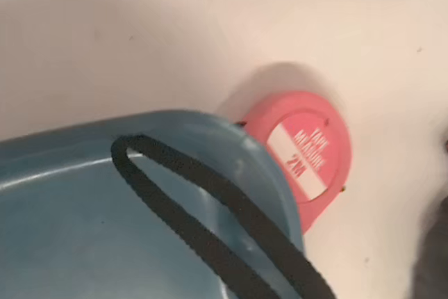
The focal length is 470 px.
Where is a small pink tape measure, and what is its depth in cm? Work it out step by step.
Pixel: (297, 126)
Edges: (277, 94), (335, 197)
Size in the image = √((335 − 277)² + (197 − 94)²) = 118 px
Physical size ≈ 5.9 cm
Depth = focal length × physical size ÷ size in the image = 470 × 5.9 ÷ 118 = 23.5 cm
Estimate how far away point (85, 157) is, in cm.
20.9
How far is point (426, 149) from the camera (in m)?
0.283
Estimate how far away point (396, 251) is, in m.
0.288
